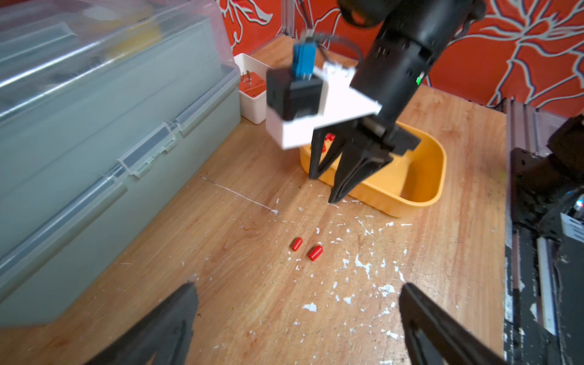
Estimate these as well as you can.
Q: The small white bin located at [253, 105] vs the grey lidded box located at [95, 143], closer to tool tip?
A: Closest is the grey lidded box.
